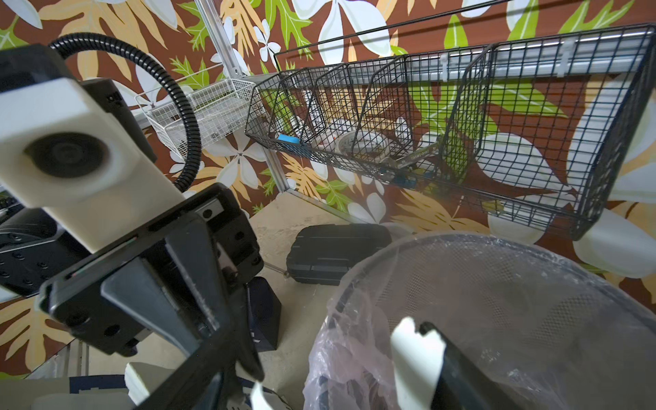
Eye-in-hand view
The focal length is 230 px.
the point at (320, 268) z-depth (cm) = 52.1
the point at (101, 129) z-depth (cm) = 8.6
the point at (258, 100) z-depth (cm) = 66.1
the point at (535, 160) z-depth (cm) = 31.7
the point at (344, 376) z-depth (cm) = 17.9
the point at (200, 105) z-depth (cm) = 68.6
